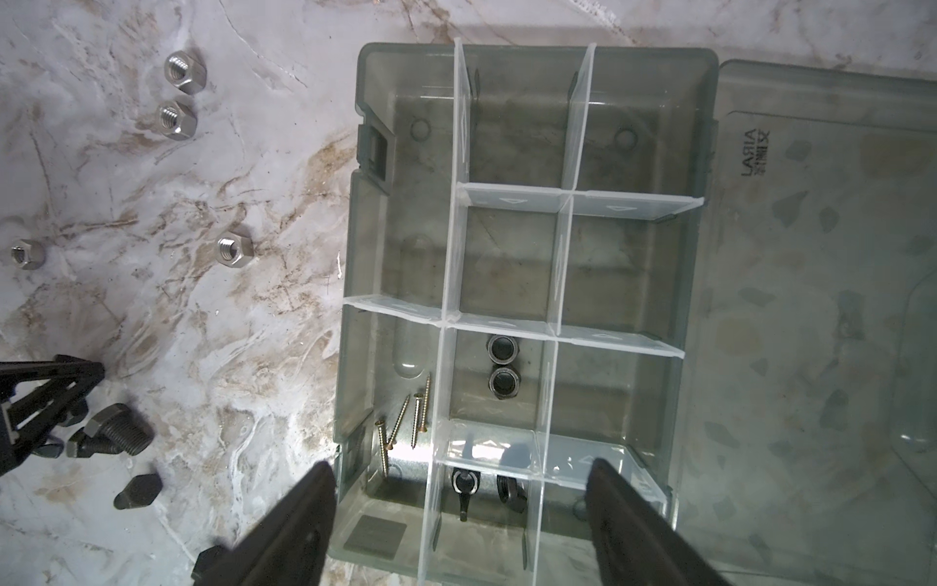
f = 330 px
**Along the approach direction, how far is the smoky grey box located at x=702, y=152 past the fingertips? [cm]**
13.1

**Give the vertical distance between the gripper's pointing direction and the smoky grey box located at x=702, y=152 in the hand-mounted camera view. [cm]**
up 7.0

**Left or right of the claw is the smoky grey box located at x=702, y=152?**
right

